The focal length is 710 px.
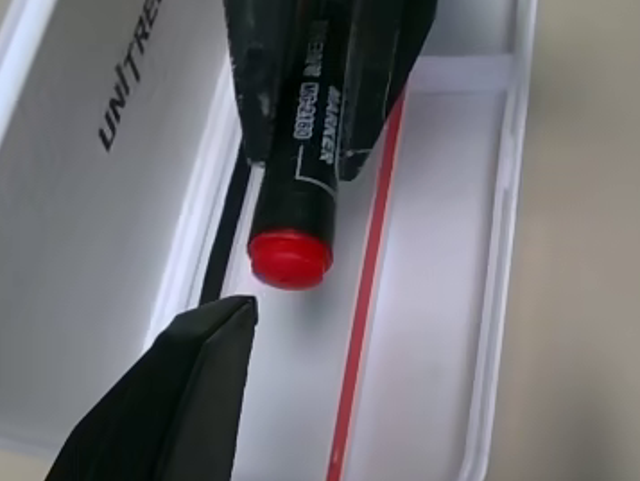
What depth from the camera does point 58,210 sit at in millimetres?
158

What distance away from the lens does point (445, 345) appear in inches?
7.55

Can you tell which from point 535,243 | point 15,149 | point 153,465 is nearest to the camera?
point 153,465

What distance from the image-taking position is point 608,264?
190 mm

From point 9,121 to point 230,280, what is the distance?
0.288 feet

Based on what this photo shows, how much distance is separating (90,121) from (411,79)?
0.106 m

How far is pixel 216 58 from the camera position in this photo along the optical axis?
0.228 meters

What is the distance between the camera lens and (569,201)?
0.202 meters

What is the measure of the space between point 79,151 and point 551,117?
13.6cm

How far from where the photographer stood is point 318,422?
0.192 metres

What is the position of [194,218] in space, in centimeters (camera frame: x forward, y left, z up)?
(21.5, 3.6, 0.6)

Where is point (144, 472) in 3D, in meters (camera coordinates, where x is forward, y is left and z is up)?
(0.080, 0.019, -0.026)

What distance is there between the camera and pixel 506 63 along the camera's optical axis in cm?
22.4

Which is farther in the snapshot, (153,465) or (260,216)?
(260,216)

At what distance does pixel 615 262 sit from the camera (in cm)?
18.9

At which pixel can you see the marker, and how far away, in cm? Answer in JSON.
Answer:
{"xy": [307, 106], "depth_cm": 16.6}

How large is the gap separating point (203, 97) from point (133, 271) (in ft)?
0.203

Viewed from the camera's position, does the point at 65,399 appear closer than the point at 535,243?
Yes
